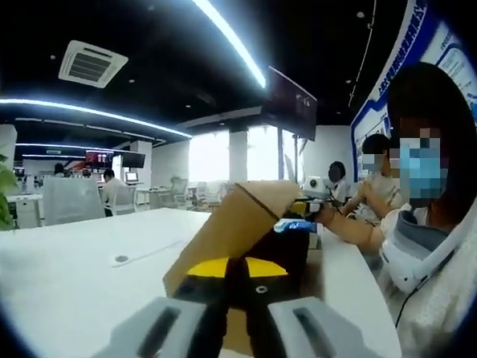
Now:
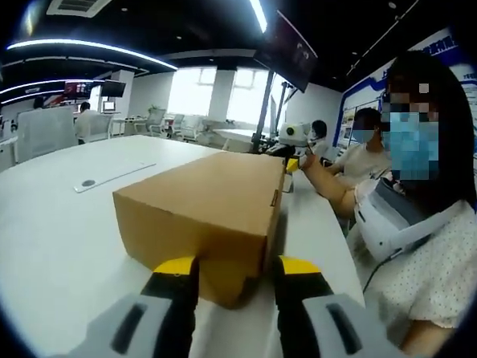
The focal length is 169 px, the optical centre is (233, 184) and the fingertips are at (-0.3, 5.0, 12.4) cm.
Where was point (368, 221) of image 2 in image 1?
[392, 261]
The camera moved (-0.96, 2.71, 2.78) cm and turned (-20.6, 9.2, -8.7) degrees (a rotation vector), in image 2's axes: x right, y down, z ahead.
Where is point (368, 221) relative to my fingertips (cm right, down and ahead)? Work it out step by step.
Same point in image 1: (392, 261)
Lens distortion: too large to triangulate
Depth ~ 21.8 cm
Right of the camera ~ 23.3 cm
Down from the camera ~ 6.3 cm
From the fingertips = (right, down, depth) - fingertips = (23.3, 6.3, 21.8) - (-0.3, 5.0, 12.4) = (23.6, 1.3, 9.4) cm
Between the fingers? no
